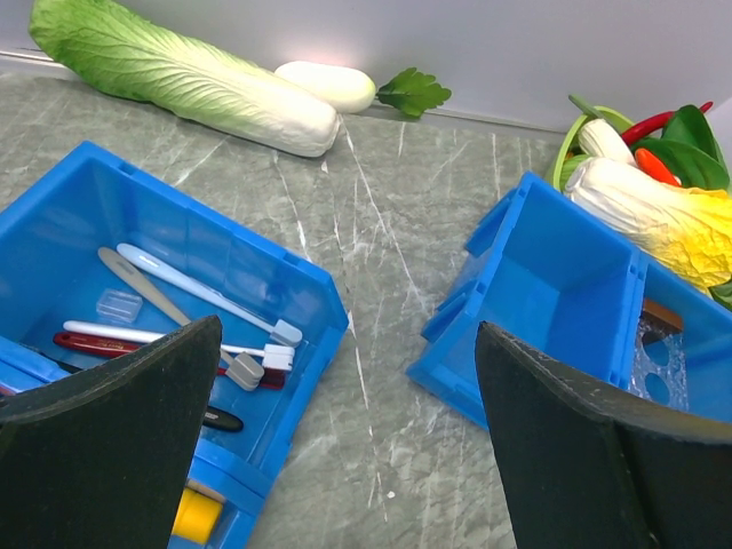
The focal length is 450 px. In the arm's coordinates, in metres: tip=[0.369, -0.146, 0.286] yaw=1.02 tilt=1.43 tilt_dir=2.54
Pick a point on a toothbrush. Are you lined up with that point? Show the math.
Toothbrush: at (283, 332)
Going straight down, the gripper lands at: (246, 454)
Error right in the image ≈ 0.015 m
Error up in the image ≈ 0.100 m
Image right, in the arm's axes = (cos(yaw), sin(yaw)) = (cos(1.02), sin(1.02)) = (0.523, 0.852)
Image up, in the arm's axes = (-sin(yaw), cos(yaw)) = (-0.852, 0.523)
Move = error right × image right + error up × image up = 0.015 × (0.523, 0.852) + 0.100 × (-0.852, 0.523) = (-0.077, 0.065) m
New position = tip + move = (0.369, -0.146) + (-0.077, 0.065) = (0.292, -0.081) m
Length of the move = √((-0.077)² + 0.065²) = 0.101 m
Lined up (within 0.02 m)? 0.101 ≥ 0.02, so no
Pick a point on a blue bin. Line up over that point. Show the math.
Blue bin: at (95, 200)
Going straight down, the gripper lands at: (246, 454)
Error right in the image ≈ -0.150 m
Error up in the image ≈ 0.166 m
Image right, in the arm's axes = (cos(yaw), sin(yaw)) = (cos(1.02), sin(1.02)) = (0.523, 0.852)
Image up, in the arm's axes = (-sin(yaw), cos(yaw)) = (-0.852, 0.523)
Move = error right × image right + error up × image up = -0.150 × (0.523, 0.852) + 0.166 × (-0.852, 0.523) = (-0.220, -0.041) m
New position = tip + move = (0.369, -0.146) + (-0.220, -0.041) = (0.149, -0.187) m
Length of the move = √((-0.220)² + (-0.041)²) = 0.224 m
Already lined up (within 0.02 m)? 0.224 ≥ 0.02, so no
